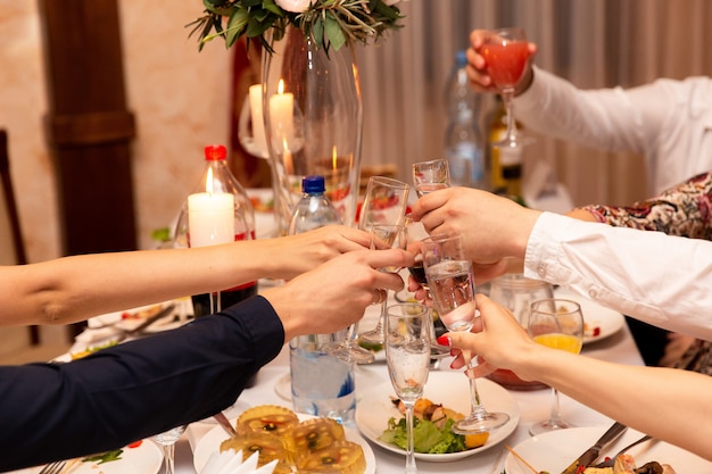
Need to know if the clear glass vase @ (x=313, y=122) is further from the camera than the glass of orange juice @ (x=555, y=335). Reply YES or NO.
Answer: YES
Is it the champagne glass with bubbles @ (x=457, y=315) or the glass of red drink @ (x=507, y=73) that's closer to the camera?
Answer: Pretty sure it's the champagne glass with bubbles.
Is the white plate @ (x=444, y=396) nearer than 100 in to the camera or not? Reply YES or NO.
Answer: YES
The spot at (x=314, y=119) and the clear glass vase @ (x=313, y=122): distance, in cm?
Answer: Roughly 0.4 cm in a straight line.
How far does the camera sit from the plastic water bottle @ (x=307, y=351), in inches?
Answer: I'd estimate 66.1 in.
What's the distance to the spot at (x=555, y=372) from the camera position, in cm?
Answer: 141.8 cm, roughly.
